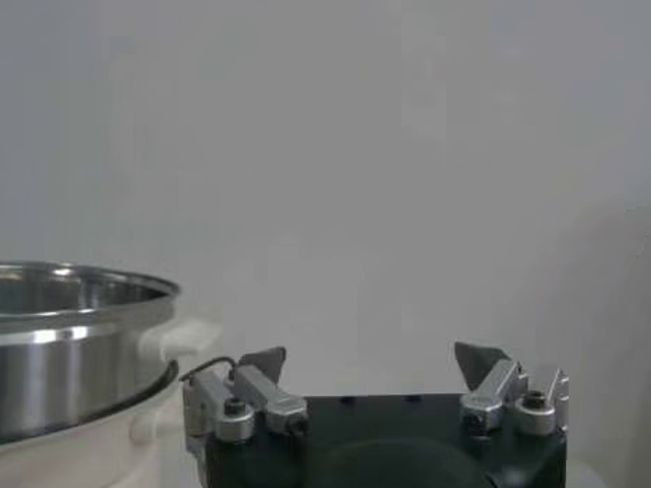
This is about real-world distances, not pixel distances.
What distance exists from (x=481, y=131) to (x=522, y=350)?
292mm

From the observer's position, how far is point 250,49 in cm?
63.9

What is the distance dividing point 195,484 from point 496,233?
46.6 centimetres

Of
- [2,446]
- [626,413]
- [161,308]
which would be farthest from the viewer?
[626,413]

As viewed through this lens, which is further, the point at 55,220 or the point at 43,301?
the point at 55,220

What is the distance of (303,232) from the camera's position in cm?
63.7

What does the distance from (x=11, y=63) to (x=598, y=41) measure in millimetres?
796

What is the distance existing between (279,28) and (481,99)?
286 millimetres

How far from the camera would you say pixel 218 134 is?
648mm

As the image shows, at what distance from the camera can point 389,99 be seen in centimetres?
60.9

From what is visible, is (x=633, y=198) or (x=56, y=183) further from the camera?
(x=56, y=183)

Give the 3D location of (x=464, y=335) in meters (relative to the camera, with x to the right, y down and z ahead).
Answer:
(0.186, 0.121, 0.596)

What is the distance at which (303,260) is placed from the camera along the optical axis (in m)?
0.64

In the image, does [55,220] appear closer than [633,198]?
No

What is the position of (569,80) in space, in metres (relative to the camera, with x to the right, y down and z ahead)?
(0.311, -0.208, 0.565)

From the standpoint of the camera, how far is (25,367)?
0.27 m

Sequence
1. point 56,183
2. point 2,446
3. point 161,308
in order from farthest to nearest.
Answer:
point 56,183, point 161,308, point 2,446

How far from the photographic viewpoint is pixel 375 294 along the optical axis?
62.7cm

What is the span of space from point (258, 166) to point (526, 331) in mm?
423

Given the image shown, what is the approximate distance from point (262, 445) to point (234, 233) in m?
0.52

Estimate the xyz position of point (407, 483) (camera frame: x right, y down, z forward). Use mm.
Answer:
(23, 65, 122)

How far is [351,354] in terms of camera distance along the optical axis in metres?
0.63

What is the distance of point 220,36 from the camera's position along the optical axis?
2.116 ft
